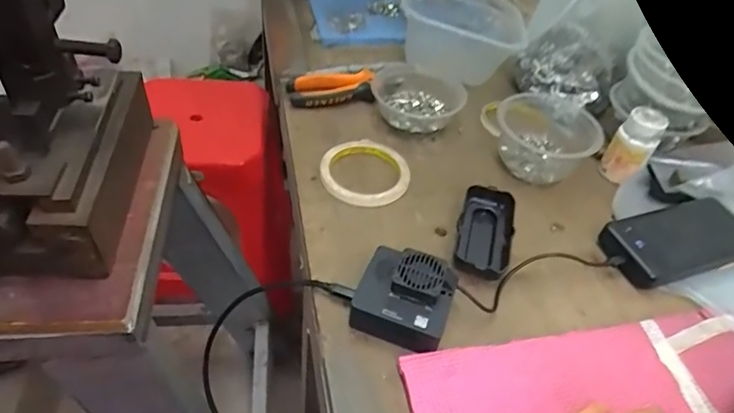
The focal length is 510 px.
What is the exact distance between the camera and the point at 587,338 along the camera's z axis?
0.431m

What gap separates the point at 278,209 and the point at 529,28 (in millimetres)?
615

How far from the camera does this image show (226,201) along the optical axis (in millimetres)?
1025

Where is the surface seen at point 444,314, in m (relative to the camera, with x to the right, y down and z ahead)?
(0.063, 0.089, 0.416)

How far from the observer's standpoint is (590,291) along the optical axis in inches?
19.11

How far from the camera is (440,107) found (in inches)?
25.46

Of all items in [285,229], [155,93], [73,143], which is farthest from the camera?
[285,229]

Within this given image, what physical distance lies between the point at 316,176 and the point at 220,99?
1.735 ft

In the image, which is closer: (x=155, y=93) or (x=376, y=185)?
(x=376, y=185)

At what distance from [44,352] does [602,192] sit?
59.9 centimetres

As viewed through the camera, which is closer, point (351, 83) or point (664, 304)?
point (664, 304)

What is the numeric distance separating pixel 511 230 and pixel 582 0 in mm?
326

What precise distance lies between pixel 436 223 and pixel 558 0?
1.140ft

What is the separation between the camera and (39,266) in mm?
464

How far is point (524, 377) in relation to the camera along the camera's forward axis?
400 millimetres

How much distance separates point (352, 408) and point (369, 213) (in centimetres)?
20.0

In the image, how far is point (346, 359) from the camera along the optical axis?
0.411 meters

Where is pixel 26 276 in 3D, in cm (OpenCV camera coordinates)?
(-31.3, 6.5, 46.6)

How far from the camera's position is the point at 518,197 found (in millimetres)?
560

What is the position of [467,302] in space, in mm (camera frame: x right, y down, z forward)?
(91, 86, 457)

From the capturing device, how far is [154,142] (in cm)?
62.8

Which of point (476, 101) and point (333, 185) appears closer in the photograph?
point (333, 185)

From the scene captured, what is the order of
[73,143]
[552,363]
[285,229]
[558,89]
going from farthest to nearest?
[285,229] > [558,89] > [73,143] > [552,363]
